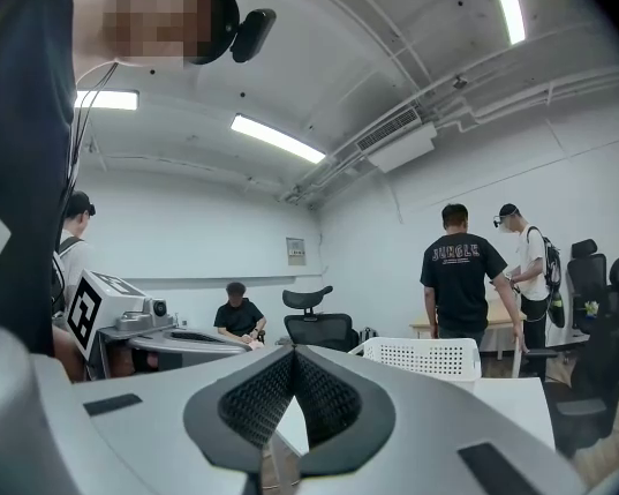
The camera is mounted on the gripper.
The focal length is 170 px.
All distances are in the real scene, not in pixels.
The straight-line distance between the spot at pixel (x=170, y=244) and the spot at pixel (x=314, y=227) is 2.95 m.
The estimated depth of the spot at pixel (x=370, y=192) from the camera is 3.17 m.
The spot at pixel (x=314, y=227) appears at a camera distance of 4.11 m.
In this photo, of the spot at pixel (x=278, y=223) and the spot at pixel (x=278, y=322), the one closer to the camera is the spot at pixel (x=278, y=322).
The spot at pixel (x=315, y=192) is more remote from the camera than the spot at pixel (x=170, y=244) by 1.55 m.
